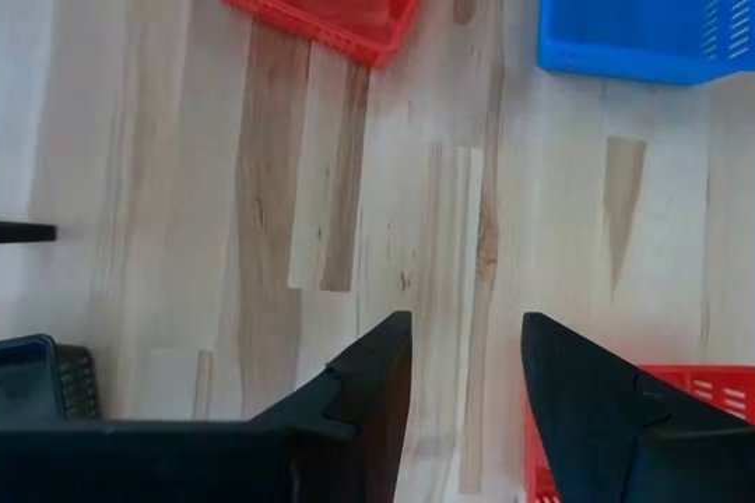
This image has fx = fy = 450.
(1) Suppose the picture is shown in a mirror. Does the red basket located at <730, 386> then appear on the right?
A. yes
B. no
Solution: B
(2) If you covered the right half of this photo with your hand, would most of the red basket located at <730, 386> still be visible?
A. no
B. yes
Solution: A
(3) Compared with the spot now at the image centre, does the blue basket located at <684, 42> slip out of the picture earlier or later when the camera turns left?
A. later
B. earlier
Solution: B
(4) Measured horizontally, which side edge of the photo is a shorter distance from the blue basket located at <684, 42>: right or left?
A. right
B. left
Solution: A
